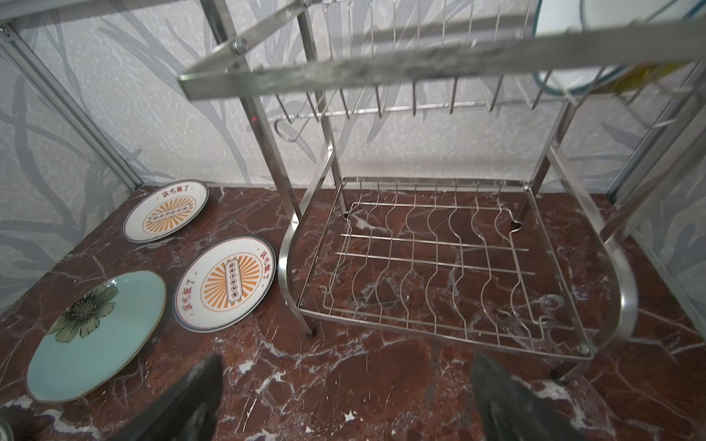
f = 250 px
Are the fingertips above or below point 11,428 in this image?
Above.

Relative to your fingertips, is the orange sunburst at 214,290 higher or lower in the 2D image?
Higher.

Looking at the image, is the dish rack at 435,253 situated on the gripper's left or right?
Right.

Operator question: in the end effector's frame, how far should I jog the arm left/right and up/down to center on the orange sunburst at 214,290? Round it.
9 inches to the left, then 8 inches down.

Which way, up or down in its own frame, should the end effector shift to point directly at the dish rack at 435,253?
Down.

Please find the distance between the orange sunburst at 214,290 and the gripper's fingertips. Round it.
16 inches.

